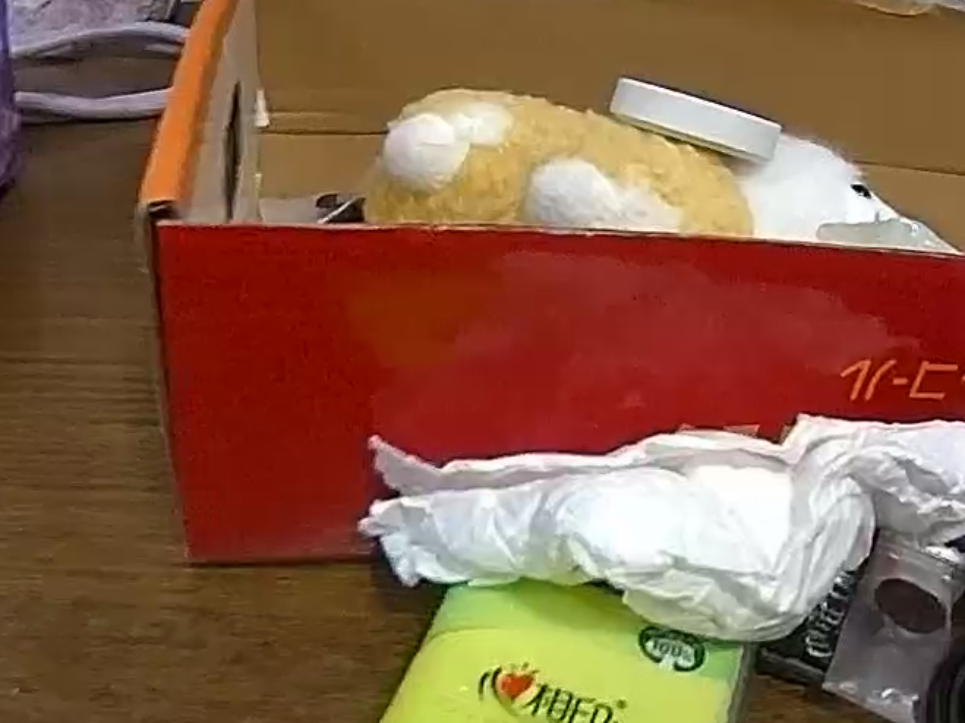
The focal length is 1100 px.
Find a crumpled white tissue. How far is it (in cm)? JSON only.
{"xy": [688, 515], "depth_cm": 15.2}
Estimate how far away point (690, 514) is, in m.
0.152
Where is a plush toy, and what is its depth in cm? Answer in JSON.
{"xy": [557, 171], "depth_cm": 21.8}
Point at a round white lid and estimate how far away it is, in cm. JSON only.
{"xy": [696, 120], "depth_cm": 24.3}
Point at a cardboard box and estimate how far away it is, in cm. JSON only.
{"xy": [586, 332], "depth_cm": 17.4}
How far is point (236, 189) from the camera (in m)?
0.256
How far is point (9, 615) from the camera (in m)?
0.183
